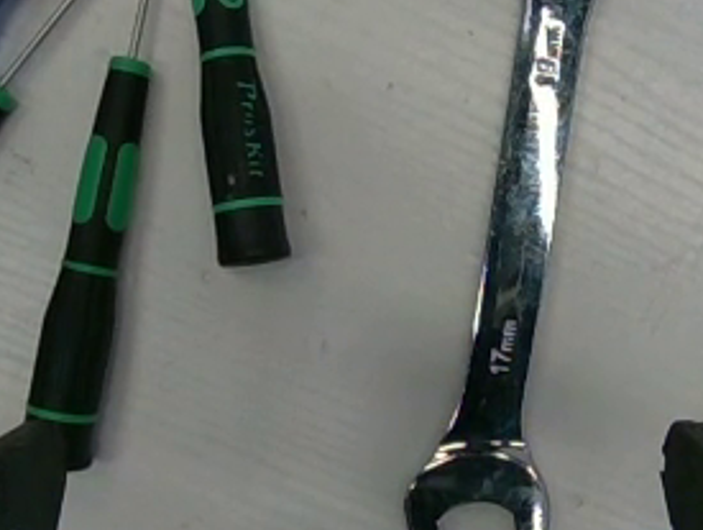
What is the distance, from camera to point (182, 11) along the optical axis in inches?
9.48

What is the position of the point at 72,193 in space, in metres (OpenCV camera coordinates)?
(-0.067, -0.017, 0.244)

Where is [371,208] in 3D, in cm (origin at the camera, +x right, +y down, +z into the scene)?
(0.5, -1.3, 23.8)

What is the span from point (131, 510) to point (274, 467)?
37 millimetres

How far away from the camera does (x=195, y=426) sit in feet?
0.797

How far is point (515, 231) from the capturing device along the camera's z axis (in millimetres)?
234

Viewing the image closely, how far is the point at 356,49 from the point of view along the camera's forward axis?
0.237m

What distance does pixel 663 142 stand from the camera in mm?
232

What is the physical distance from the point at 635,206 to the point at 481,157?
0.122 ft

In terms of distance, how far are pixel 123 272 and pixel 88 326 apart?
0.016m

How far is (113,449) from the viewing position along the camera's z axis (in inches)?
9.64

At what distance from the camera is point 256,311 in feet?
0.790

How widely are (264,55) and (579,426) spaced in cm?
11.5

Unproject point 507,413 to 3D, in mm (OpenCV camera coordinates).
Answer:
(36, 35, 234)

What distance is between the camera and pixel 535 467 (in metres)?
0.236

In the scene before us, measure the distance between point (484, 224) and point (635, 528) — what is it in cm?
8.0

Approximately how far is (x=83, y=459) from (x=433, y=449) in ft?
0.274

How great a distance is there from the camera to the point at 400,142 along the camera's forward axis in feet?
0.778
